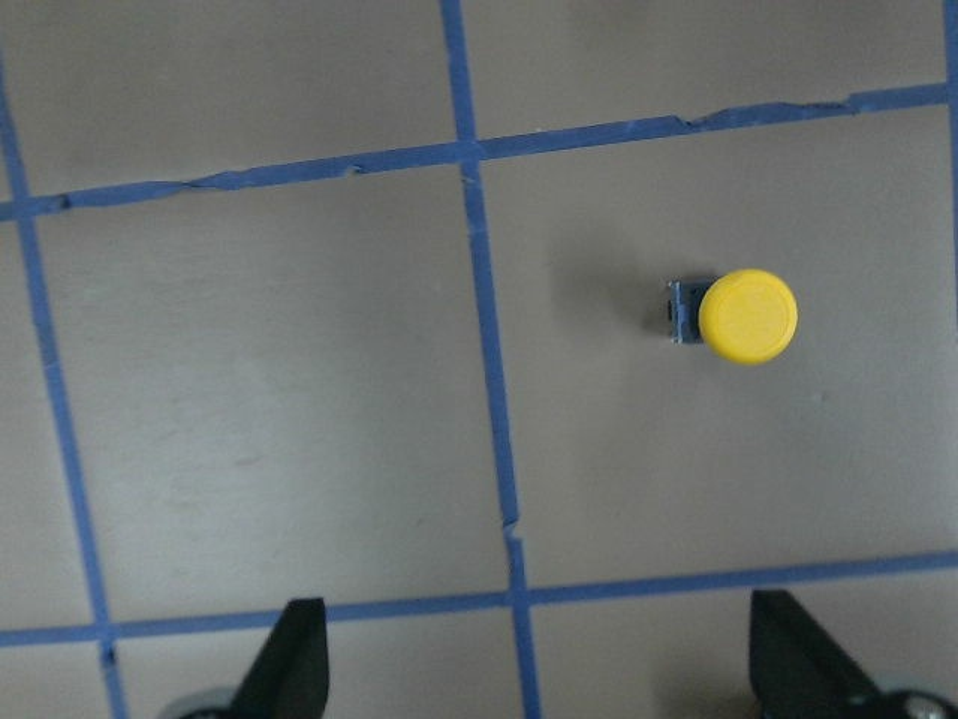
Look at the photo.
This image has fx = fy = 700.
As seen by the hand camera, should the hand move up or down to line up on the yellow cap? Answer: up
What's the approach distance from the fingertips to the yellow cap (cm)? Answer: 13.0
right shift needed to reach the yellow cap? Write 1 for yes and 0 for no. Answer: 1
